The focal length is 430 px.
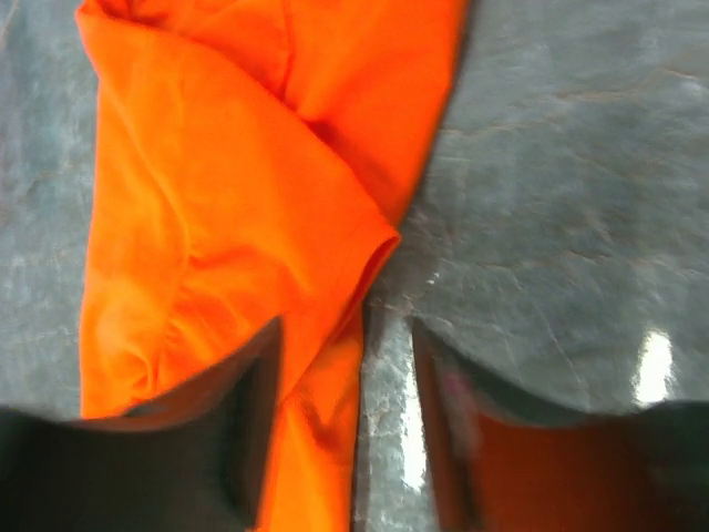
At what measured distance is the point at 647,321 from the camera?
14.1cm

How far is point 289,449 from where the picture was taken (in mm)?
198

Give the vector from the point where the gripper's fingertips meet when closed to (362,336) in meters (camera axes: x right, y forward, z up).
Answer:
(0.007, 0.044, -0.010)

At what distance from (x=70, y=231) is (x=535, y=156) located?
30.4 centimetres

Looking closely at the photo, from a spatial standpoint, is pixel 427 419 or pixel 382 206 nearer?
pixel 427 419

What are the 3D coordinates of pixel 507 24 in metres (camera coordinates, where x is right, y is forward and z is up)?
(0.056, 0.156, 0.088)

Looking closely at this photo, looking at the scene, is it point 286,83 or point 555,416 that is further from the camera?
point 286,83

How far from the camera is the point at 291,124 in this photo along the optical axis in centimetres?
17.7

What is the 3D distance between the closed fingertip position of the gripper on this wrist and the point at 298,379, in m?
0.043

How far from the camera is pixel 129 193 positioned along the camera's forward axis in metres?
0.247

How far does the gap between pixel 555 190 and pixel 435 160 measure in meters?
0.046

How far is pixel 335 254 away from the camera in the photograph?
0.164m

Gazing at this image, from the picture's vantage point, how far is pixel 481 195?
16.4 centimetres

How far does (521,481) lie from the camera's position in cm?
5.5

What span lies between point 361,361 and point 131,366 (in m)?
0.132

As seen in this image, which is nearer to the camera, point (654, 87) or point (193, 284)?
point (654, 87)

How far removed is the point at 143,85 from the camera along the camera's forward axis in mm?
208

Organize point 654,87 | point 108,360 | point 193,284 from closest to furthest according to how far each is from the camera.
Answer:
point 654,87
point 193,284
point 108,360

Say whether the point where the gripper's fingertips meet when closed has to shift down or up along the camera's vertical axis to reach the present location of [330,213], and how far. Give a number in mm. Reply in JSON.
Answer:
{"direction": "up", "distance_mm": 41}

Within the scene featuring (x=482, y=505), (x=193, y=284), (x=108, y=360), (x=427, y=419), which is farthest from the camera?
(x=108, y=360)

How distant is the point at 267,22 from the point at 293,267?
4.51 inches

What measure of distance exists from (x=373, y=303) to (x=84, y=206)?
0.225 meters

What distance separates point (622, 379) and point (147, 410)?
0.146 m

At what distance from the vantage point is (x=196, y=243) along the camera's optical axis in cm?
21.5

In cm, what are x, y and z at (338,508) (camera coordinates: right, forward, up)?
(-0.6, 19.0, -10.6)

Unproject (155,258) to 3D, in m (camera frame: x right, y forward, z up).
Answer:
(-0.106, 0.232, 0.004)

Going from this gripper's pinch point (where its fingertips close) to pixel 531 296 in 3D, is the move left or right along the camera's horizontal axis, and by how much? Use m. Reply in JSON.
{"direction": "right", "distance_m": 0.067}
